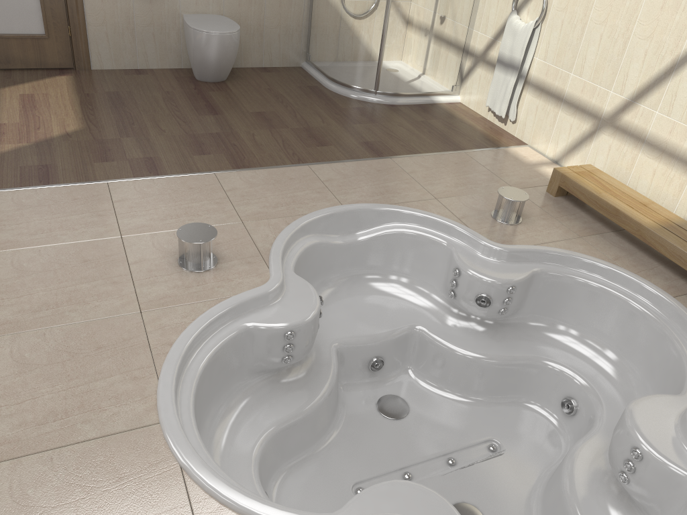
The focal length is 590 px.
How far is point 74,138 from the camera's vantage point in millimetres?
3112

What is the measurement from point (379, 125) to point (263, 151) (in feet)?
2.91

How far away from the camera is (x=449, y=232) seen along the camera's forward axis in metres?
2.77

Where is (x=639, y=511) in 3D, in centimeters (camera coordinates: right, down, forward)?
(97, 84, 196)

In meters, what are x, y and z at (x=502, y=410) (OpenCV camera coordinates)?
(0.72, 0.70, 2.70)

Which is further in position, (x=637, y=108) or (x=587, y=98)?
(x=587, y=98)

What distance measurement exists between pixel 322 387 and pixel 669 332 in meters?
1.39

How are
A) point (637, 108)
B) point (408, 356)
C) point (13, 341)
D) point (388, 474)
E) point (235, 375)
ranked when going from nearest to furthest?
point (13, 341)
point (235, 375)
point (388, 474)
point (408, 356)
point (637, 108)

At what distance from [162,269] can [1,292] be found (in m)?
0.53

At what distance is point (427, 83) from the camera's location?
418 centimetres

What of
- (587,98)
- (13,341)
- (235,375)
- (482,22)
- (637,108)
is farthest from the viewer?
(482,22)

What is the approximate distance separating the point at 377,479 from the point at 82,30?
11.0ft

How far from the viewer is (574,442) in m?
2.54

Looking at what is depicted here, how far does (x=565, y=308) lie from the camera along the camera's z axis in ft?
8.88

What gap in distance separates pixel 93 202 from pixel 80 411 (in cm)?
121

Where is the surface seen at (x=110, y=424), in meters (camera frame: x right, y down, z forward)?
(-0.64, 0.45, 1.62)

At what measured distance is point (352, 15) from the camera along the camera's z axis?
394 cm

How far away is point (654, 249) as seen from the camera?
105 inches

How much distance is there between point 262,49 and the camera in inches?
175

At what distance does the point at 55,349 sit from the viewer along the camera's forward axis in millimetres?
1836

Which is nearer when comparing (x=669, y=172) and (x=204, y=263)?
(x=204, y=263)

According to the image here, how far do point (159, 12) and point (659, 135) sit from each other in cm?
319
